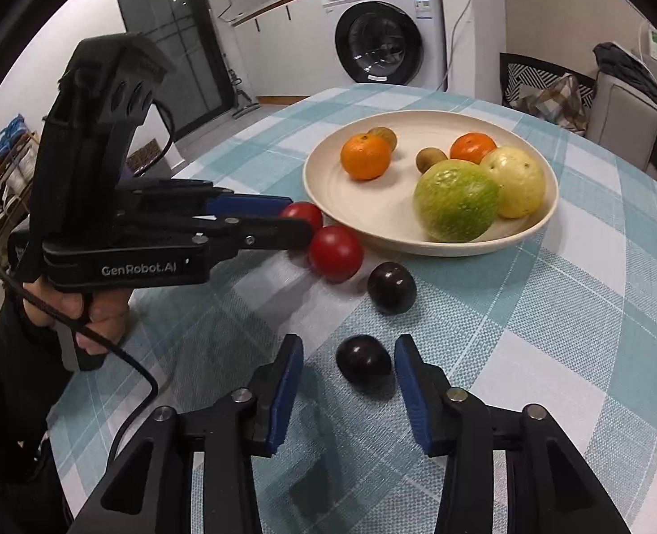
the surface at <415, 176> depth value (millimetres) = 206
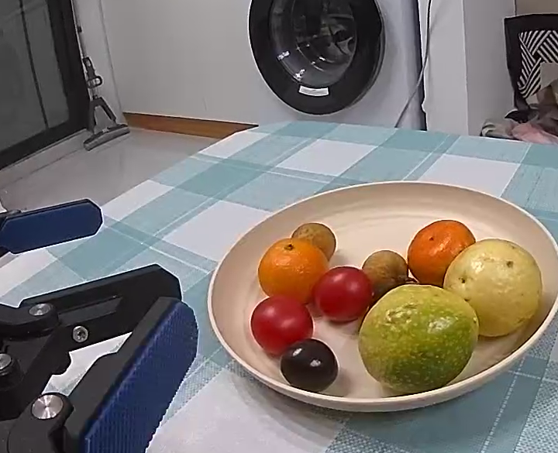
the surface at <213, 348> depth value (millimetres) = 265
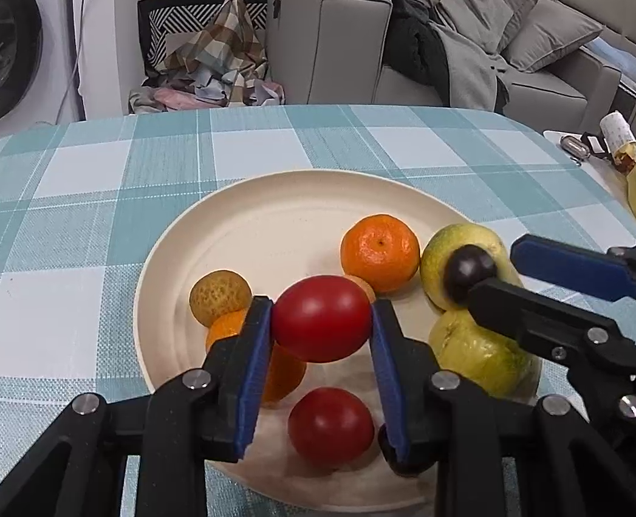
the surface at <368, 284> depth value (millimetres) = 178
